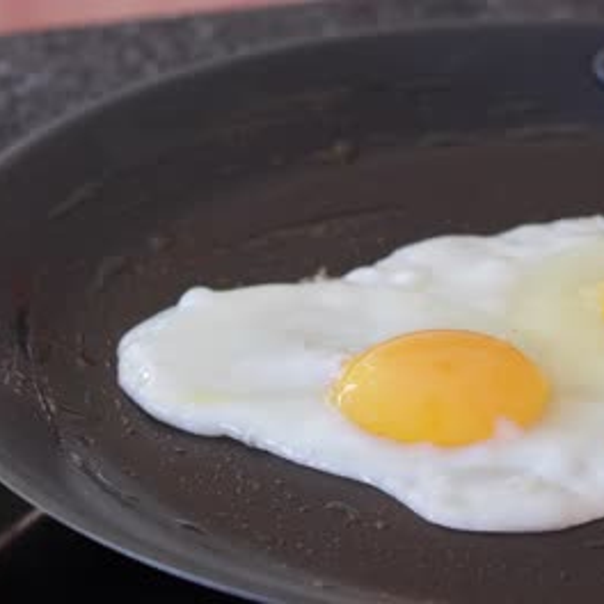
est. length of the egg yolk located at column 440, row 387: 40 mm
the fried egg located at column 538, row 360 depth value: 504 mm
